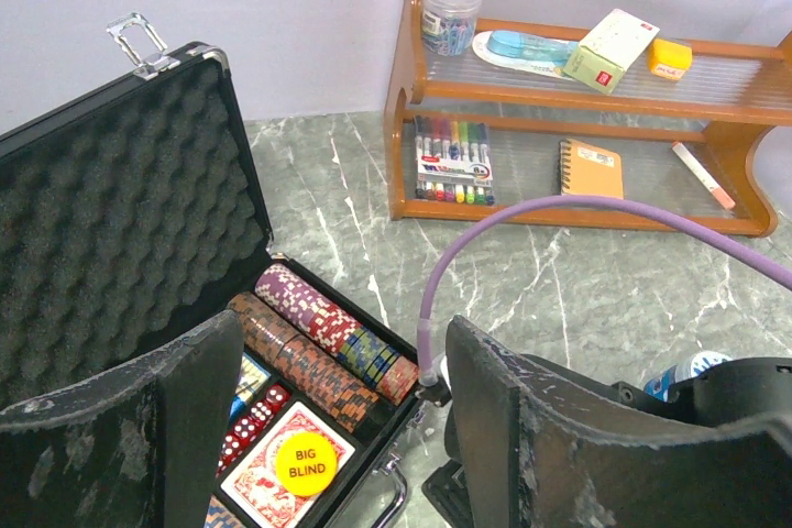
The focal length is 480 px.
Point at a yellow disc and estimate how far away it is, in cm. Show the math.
Position in the image: (307, 459)
Opposite edges: (284, 486), (328, 442)
Size in pixels = sqrt((328 - 284)**2 + (486 - 442)**2) = 62 px
Physical size ~ 4.7 cm
Distance from the camera = focal length * physical size / size in pixels = 480 * 4.7 / 62 = 36.4 cm
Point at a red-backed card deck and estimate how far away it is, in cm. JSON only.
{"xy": [268, 503], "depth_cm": 36.7}
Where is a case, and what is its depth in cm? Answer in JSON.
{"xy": [87, 233], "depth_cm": 32.9}
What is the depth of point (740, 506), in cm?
3.9
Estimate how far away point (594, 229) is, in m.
0.60
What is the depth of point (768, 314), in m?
0.55
